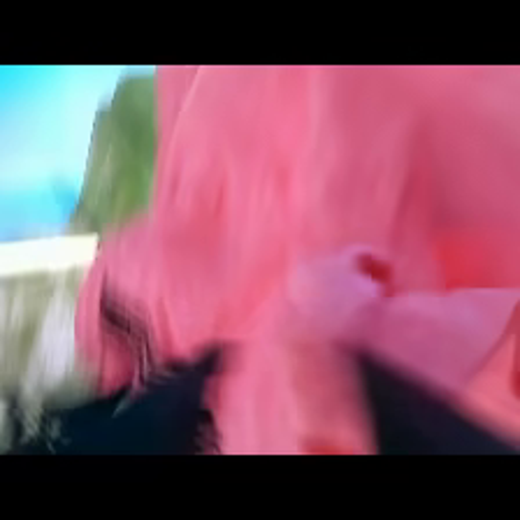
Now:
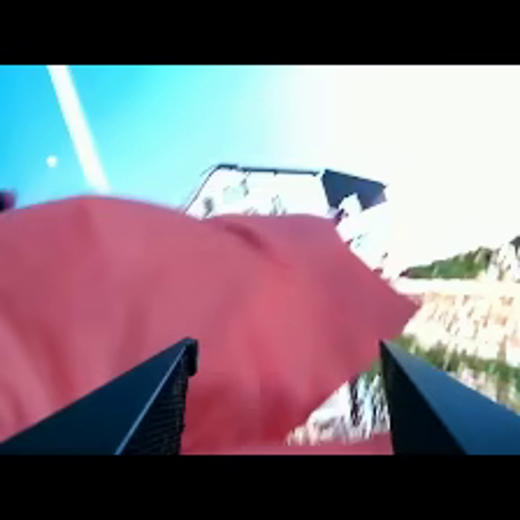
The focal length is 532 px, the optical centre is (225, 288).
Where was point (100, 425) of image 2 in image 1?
on the gripper
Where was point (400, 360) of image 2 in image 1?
on the gripper
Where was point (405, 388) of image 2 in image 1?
on the gripper
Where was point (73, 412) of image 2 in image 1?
on the gripper
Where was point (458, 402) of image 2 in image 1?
on the gripper
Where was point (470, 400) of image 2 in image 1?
on the gripper
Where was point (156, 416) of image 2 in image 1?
on the gripper
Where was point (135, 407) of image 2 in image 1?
on the gripper
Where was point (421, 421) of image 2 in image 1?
on the gripper
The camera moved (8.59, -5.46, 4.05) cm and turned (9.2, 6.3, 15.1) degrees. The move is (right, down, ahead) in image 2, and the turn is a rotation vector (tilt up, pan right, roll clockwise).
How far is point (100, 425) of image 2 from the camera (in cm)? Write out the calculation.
Same point in image 1: it moves with the camera, so can't triangulate
Estimated depth: about 10.9 cm
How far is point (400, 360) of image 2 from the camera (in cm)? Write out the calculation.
Same point in image 1: it moves with the camera, so can't triangulate
Estimated depth: about 14.6 cm
